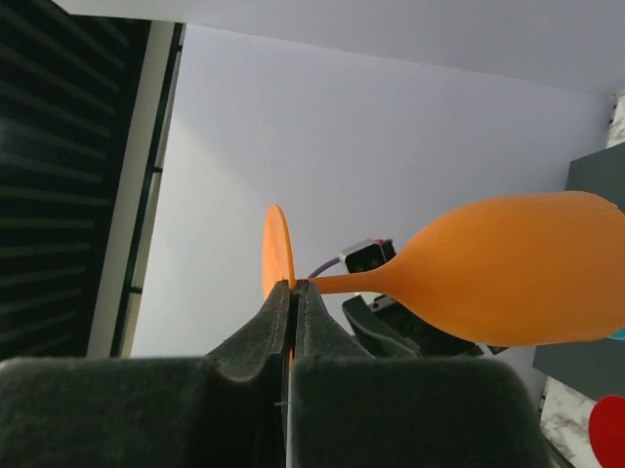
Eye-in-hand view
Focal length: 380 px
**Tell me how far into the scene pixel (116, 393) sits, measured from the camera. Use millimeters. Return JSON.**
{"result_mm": 31}

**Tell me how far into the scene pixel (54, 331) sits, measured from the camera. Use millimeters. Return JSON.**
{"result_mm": 2741}

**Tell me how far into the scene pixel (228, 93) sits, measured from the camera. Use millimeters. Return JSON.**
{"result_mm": 861}

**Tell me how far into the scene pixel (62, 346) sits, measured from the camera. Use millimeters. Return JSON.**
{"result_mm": 2859}

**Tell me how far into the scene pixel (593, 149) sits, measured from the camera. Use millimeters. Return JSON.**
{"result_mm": 818}

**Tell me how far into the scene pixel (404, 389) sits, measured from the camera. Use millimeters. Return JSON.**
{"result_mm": 31}

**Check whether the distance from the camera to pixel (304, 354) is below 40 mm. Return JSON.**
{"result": false}

